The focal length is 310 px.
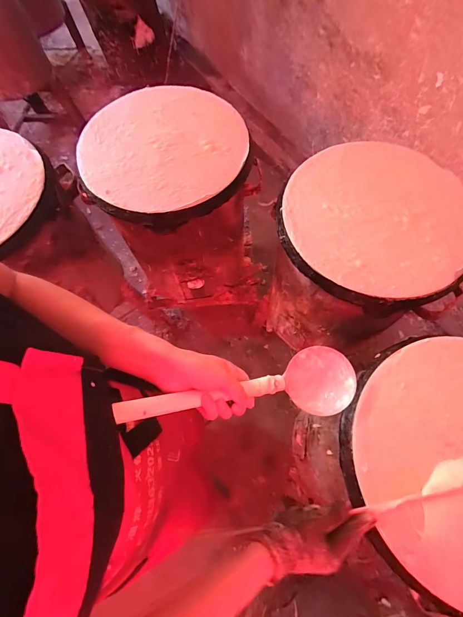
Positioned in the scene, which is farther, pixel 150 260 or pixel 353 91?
pixel 353 91

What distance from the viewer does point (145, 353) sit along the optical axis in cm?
35.2

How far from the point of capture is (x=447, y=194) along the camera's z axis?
2.134 ft

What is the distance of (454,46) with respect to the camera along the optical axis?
0.85 metres

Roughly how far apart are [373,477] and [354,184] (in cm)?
54.4

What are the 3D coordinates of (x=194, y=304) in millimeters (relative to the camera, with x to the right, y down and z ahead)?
(-130, -13, 1103)

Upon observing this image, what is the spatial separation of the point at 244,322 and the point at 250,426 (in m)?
0.43

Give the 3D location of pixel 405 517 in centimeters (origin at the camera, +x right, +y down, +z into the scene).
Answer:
(24.0, 28.9, 43.5)

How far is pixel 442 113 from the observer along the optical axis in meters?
0.95

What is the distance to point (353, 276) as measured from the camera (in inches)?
22.83

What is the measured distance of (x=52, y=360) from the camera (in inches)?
9.55

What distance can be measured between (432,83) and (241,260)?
0.76 meters

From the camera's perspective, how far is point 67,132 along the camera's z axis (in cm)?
175.0

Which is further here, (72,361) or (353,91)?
(353,91)

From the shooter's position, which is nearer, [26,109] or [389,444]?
[389,444]

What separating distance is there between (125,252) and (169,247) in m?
0.82

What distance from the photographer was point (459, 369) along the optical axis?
513 millimetres

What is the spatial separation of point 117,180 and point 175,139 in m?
0.16

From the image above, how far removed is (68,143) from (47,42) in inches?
26.34

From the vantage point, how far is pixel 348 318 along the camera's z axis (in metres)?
0.67

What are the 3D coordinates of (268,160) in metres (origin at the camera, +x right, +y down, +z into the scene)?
(0.190, -0.760, 1.613)

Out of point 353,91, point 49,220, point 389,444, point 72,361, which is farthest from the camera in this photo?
point 353,91

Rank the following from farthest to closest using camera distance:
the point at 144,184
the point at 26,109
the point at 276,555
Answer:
the point at 26,109, the point at 144,184, the point at 276,555
